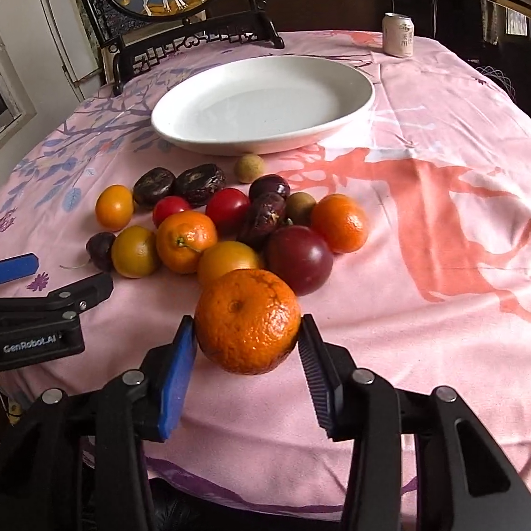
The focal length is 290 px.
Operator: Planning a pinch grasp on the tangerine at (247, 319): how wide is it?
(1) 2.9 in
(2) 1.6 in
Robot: 2
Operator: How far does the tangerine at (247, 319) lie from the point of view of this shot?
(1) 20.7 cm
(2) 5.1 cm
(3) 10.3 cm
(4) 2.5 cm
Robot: 3
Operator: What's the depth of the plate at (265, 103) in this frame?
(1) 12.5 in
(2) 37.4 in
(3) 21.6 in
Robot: 1
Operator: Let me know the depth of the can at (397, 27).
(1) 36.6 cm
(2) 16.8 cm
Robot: 1
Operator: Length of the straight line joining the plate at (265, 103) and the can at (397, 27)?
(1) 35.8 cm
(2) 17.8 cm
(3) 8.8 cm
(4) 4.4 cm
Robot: 1
